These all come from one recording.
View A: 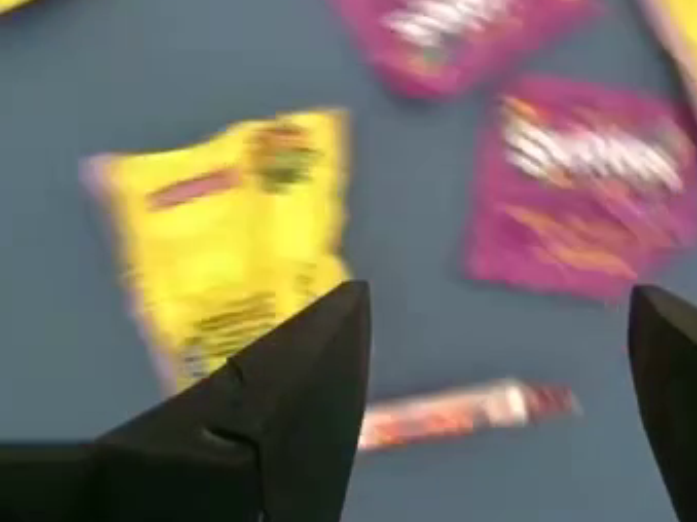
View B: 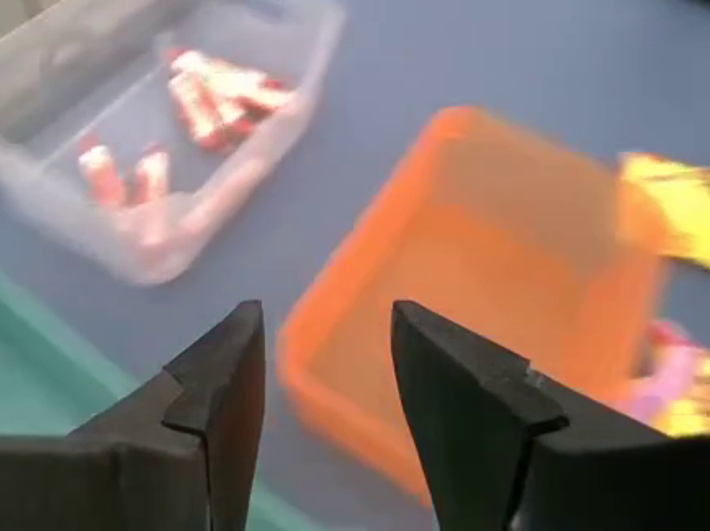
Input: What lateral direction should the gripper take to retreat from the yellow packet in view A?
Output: Right.
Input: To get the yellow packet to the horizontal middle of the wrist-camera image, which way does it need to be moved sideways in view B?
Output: Left.
